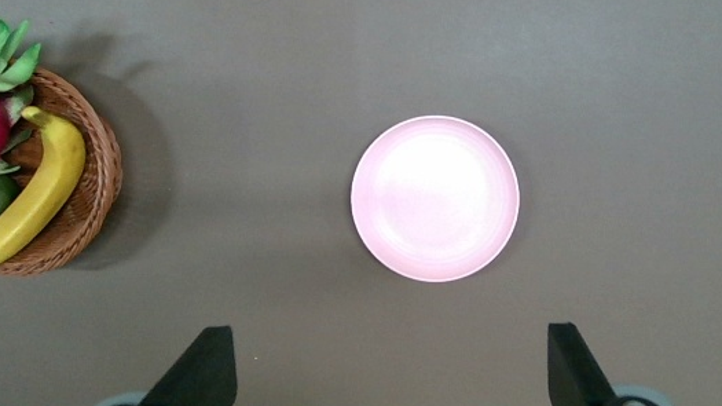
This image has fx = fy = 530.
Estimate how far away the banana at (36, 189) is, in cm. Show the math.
Real size ~ 15.9 cm
Opposite edges: (17, 252), (60, 117)
Size in the image = sqrt((60 - 17)**2 + (252 - 117)**2) = 142 px
Depth = focal length * real size / size in the image = 530 * 15.9 / 142 = 59.3 cm
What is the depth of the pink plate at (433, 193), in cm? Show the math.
Real size ~ 19.9 cm
Opposite edges: (376, 139), (494, 258)
Size in the image = sqrt((494 - 376)**2 + (258 - 139)**2) = 168 px
Depth = focal length * real size / size in the image = 530 * 19.9 / 168 = 62.8 cm
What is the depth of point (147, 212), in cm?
66.0
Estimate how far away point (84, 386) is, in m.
0.68
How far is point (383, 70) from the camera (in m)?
0.64
